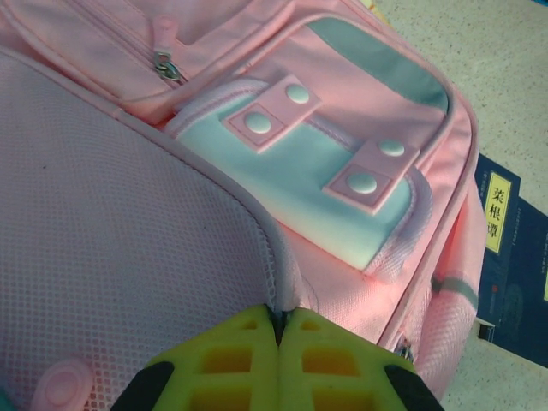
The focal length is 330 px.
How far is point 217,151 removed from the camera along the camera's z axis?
133 millimetres

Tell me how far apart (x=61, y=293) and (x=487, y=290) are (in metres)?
0.41

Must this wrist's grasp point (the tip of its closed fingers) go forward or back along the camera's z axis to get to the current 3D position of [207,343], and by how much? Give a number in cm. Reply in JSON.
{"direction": "back", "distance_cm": 2.3}

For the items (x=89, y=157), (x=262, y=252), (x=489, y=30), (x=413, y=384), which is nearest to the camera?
(x=413, y=384)

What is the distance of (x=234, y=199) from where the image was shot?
104 mm

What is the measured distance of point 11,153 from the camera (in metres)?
0.12

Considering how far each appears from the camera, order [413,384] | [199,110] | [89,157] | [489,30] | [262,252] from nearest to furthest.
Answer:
1. [413,384]
2. [262,252]
3. [89,157]
4. [199,110]
5. [489,30]

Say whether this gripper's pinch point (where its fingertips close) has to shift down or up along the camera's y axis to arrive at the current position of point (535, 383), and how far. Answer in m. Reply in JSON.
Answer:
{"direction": "down", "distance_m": 0.177}

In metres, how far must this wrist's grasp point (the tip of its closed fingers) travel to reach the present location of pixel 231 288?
0.02

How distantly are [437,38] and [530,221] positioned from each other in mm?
256

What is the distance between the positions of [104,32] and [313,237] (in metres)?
0.13

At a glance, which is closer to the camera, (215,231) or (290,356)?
(290,356)

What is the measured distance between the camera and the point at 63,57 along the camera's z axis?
0.457ft

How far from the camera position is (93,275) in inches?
3.84

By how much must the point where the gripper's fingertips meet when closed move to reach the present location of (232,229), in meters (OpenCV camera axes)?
(-0.014, -0.027, 0.007)

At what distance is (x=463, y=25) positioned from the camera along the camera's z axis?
0.43m

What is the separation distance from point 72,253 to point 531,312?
1.589 ft

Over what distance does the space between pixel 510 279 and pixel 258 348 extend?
0.43 m

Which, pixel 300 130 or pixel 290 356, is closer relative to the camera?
pixel 290 356

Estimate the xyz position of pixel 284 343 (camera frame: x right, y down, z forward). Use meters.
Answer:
(0.002, 0.029, 0.070)

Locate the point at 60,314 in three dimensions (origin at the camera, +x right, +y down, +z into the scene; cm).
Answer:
(-6.0, 3.1, 9.2)

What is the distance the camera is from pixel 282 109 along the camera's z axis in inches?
6.02

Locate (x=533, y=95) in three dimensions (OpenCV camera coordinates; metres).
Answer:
(0.373, -0.157, 0.473)

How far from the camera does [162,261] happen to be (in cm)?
9.9

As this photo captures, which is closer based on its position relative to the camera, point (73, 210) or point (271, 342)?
point (271, 342)

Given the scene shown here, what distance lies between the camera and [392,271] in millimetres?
129

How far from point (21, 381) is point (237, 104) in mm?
120
